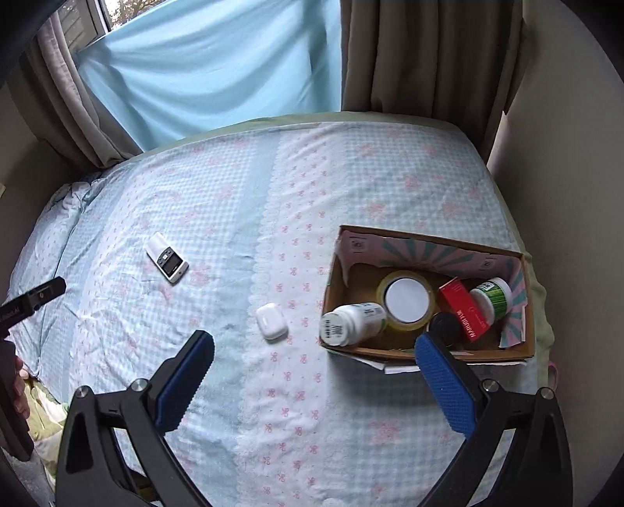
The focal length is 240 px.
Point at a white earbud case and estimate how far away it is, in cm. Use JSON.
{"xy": [272, 321], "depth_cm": 38.4}
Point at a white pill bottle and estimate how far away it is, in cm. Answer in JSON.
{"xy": [351, 323], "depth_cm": 25.8}
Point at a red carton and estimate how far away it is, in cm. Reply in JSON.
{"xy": [466, 312], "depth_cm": 31.1}
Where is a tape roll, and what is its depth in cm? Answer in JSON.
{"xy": [405, 300], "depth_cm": 33.6}
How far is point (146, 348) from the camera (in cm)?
38.8
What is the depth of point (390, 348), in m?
0.34
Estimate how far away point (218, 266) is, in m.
0.46
